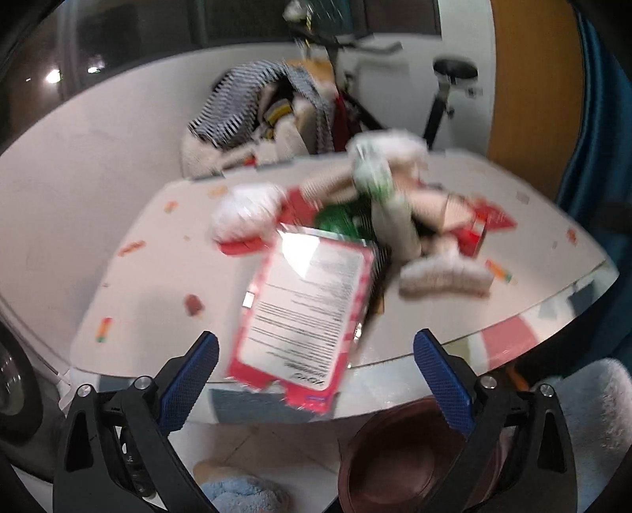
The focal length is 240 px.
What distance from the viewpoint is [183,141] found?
82.2cm

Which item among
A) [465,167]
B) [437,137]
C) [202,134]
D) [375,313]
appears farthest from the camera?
[437,137]

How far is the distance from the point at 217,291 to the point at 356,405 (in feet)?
0.664

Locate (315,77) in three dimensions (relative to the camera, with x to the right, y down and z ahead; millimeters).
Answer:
(1, -768, 795)

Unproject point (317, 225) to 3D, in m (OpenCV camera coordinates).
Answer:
(0.004, -0.049, 0.324)

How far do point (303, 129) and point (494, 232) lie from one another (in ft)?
1.980

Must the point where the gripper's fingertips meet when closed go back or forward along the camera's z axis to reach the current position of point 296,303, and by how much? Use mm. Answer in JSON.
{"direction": "forward", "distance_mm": 82}

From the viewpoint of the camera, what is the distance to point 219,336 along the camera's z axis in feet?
0.762

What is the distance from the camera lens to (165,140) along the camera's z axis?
32.19 inches

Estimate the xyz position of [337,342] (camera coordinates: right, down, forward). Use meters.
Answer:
(0.019, 0.068, 0.199)

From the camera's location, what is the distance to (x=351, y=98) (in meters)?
1.009

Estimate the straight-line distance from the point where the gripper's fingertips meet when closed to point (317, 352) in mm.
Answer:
80

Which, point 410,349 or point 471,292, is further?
point 471,292

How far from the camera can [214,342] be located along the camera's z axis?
11.0 centimetres

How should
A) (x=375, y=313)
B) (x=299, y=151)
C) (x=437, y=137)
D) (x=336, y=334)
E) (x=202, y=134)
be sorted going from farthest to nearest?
(x=437, y=137) > (x=202, y=134) > (x=299, y=151) > (x=375, y=313) > (x=336, y=334)

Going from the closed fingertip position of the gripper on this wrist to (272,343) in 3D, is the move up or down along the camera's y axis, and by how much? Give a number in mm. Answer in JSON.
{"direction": "down", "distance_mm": 37}

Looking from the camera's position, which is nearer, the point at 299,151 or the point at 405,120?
the point at 299,151

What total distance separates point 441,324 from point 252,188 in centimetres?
31.8

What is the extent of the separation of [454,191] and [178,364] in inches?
19.72

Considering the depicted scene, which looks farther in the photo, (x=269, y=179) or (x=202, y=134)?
(x=202, y=134)

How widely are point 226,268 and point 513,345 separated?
36.2cm

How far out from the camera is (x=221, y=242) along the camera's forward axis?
13.80 inches

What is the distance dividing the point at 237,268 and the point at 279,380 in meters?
0.163

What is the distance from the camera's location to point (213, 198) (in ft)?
1.543

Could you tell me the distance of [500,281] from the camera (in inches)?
9.43

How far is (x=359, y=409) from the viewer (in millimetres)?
177

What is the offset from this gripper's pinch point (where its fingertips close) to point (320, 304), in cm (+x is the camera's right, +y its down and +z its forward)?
(0.5, 0.2, 7.9)
